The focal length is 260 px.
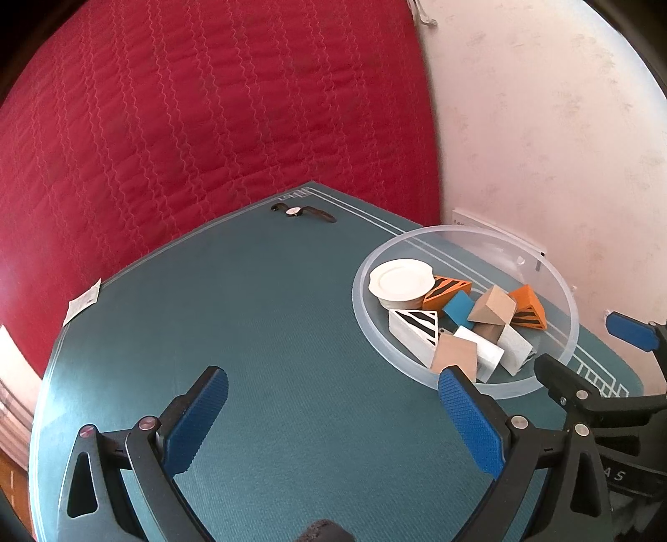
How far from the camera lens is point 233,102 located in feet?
1.497

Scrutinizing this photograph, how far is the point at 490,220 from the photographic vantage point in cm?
75.3

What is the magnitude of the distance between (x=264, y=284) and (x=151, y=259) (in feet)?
1.242

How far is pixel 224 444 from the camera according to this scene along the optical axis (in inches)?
6.68

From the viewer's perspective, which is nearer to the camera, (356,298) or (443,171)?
(356,298)

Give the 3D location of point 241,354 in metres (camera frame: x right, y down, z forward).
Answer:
(-0.094, 0.062, 0.244)

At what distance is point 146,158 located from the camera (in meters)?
0.425

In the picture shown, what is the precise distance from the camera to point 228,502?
0.426ft

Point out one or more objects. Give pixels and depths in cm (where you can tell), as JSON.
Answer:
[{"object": "wristwatch", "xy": [301, 210], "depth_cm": 46.9}, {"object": "paper slip", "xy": [82, 301]}]

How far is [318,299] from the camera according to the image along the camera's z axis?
287 millimetres

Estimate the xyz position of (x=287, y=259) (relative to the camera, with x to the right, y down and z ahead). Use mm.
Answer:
(-69, -49, 368)

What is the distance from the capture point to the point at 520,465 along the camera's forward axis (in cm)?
4.3

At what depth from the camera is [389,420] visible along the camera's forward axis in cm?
17.0

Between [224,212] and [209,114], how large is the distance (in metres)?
0.263

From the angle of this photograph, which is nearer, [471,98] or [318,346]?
[318,346]

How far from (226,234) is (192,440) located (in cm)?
48.1

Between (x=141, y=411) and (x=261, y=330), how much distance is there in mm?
170

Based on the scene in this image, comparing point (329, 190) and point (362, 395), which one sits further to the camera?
point (329, 190)
